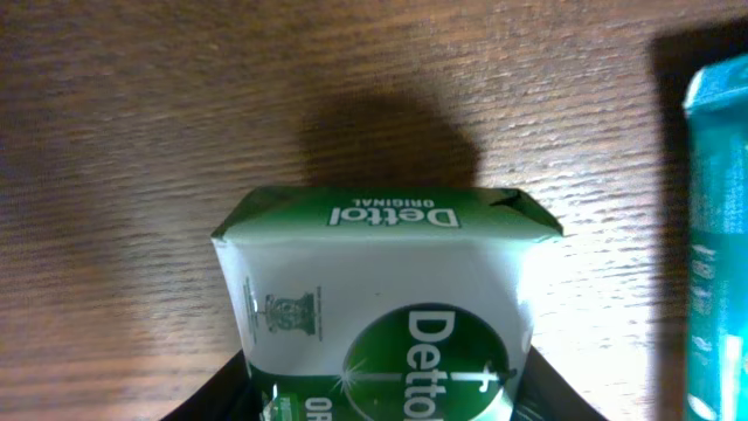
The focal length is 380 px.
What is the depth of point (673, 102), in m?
0.08
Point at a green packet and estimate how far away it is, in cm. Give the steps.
Pixel: (386, 278)
Edge pixels: (233, 304), (530, 304)
Size in pixels = 530 - 233 = 297 px
Real size ≈ 4.8 cm
Distance from the camera = focal length × real size / size in pixels = 380 × 4.8 / 297 = 6.1 cm
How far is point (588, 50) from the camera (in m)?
0.08
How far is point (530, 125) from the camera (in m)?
0.08
